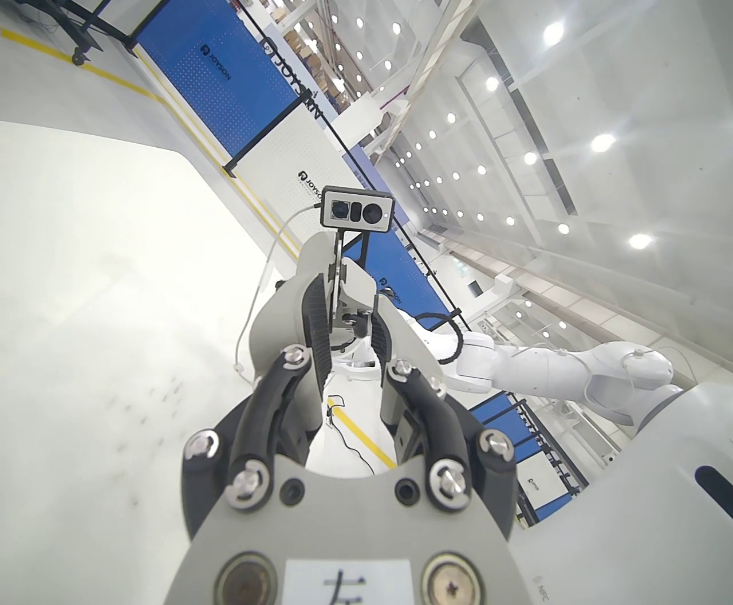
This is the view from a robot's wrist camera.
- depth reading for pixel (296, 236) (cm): 282
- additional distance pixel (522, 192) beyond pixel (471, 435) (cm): 500
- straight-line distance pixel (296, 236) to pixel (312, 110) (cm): 112
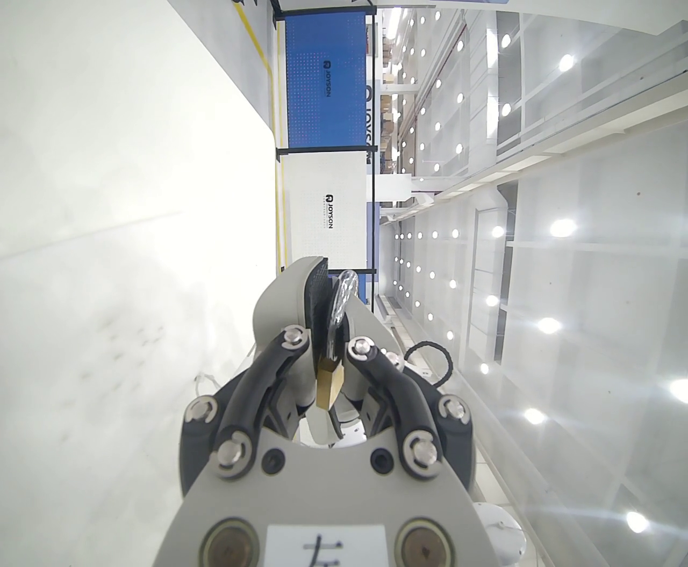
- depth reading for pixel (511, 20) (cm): 378
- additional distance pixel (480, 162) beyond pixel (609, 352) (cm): 171
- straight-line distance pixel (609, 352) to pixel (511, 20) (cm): 532
